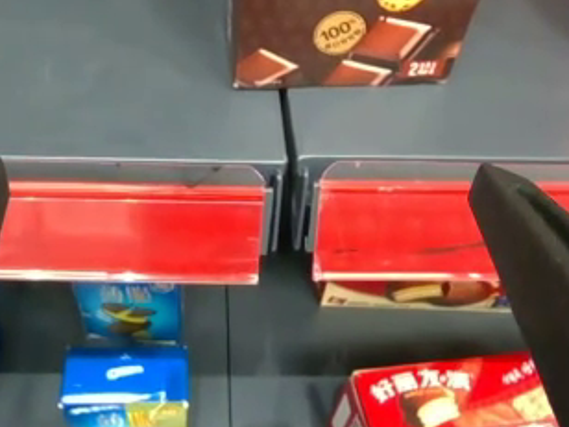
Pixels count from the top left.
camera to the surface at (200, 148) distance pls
23 centimeters

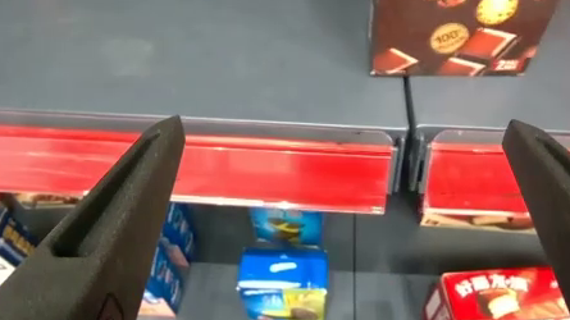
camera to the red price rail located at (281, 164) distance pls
22 centimeters

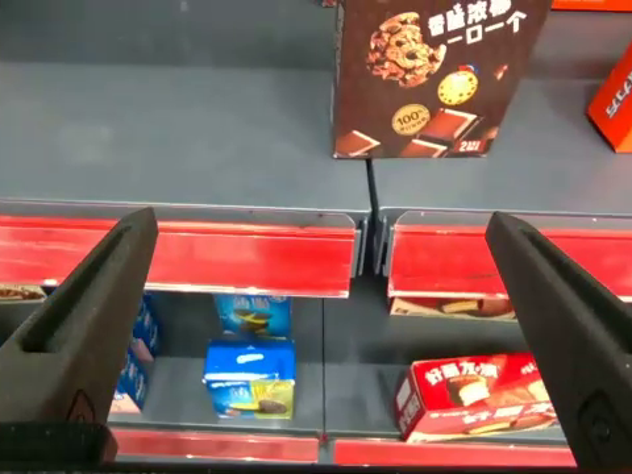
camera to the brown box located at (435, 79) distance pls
21 centimeters

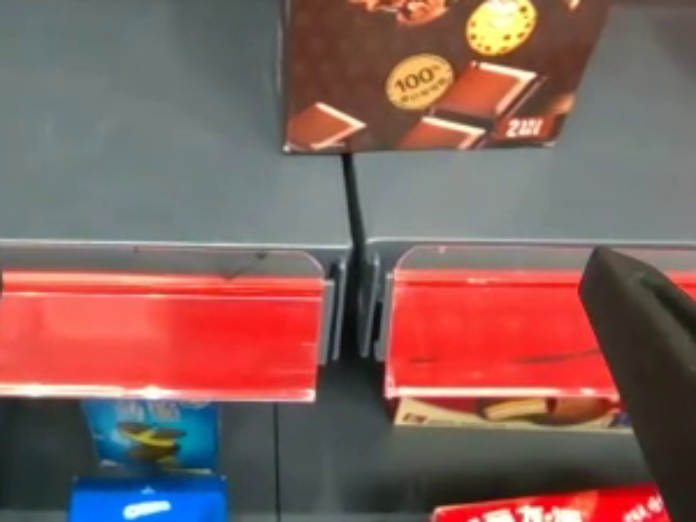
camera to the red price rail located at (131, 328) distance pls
22 centimeters

